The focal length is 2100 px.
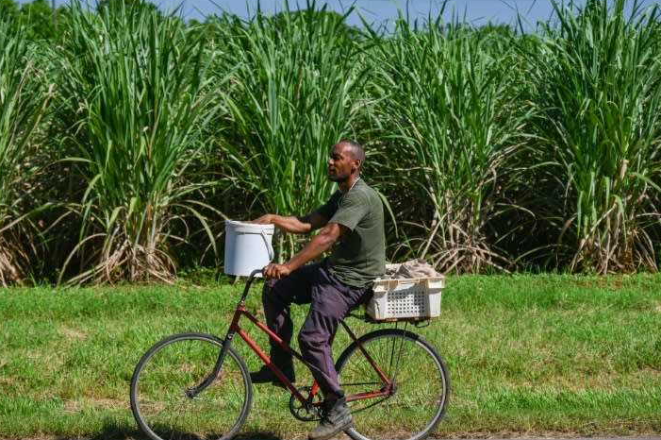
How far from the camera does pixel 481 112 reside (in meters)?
20.6

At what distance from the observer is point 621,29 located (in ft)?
66.8

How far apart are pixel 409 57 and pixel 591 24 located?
188cm

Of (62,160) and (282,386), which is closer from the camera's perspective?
(282,386)

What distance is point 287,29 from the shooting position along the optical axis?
2072cm

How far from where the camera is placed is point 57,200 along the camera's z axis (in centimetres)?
2030

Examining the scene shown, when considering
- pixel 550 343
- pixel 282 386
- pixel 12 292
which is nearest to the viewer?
pixel 282 386

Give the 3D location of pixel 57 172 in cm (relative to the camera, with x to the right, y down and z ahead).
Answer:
(-270, -47, 2077)

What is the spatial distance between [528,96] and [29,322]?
6.84m

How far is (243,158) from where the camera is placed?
1995 cm

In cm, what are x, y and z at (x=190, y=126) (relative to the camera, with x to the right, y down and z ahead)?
(-130, -87, 1957)

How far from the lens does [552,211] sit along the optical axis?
71.3 feet

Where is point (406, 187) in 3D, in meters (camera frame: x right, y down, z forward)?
(0.78, -0.33, 21.56)

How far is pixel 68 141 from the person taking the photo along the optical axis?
20522mm

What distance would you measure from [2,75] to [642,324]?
6.71 meters

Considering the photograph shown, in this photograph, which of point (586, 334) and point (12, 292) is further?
point (12, 292)

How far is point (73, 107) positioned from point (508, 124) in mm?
4308

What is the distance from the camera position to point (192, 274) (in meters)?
20.5

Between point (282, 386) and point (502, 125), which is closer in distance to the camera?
point (282, 386)

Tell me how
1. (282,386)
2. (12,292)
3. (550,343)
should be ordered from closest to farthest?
(282,386) → (550,343) → (12,292)

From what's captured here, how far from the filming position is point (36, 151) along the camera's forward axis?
20726 mm

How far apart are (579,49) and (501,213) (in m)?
2.39

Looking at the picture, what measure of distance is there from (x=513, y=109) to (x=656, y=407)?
29.1ft
